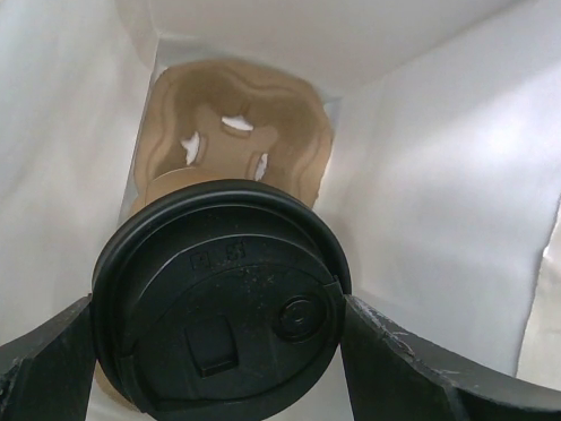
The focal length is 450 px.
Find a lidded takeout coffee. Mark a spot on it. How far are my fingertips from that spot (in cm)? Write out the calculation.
Where the fingertips would meet: at (220, 301), depth ≈ 14.9 cm
Lidded takeout coffee: at (223, 303), depth ≈ 12.5 cm
Ahead = object depth − fingertip depth = 12.5 − 14.9 = -2.4 cm
Right of the fingertips ≈ 0.1 cm
Down from the fingertips ≈ -0.2 cm
Distance = √(ahead² + right² + down²) = √((-2.4)² + 0.1² + (-0.2)²) = 2.4 cm
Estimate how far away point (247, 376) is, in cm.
13.4
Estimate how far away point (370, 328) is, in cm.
12.1
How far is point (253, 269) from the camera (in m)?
0.124
